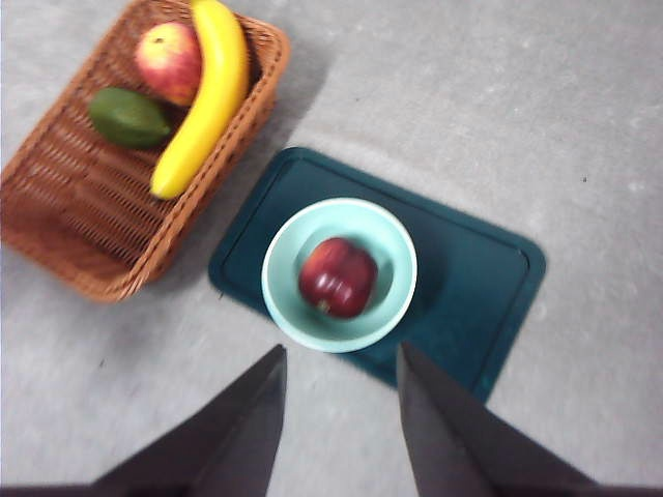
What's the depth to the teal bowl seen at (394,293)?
The scene depth at the teal bowl seen at (394,293) is 37.2 cm.

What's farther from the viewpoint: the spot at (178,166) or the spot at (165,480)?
Of the spot at (178,166) and the spot at (165,480), the more remote from the camera is the spot at (178,166).

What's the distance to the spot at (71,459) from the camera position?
The camera sees the spot at (71,459) at a depth of 40.2 cm.

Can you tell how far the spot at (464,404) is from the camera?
From the viewpoint of this photo, the spot at (464,404) is 8.9 cm away.

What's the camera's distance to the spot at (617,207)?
In camera coordinates, the spot at (617,207) has a depth of 39.7 cm.

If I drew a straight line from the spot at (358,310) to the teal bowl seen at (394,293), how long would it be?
The direct distance between the spot at (358,310) and the teal bowl seen at (394,293) works out to 3.1 cm.

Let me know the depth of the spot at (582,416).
The spot at (582,416) sits 35.1 cm from the camera.

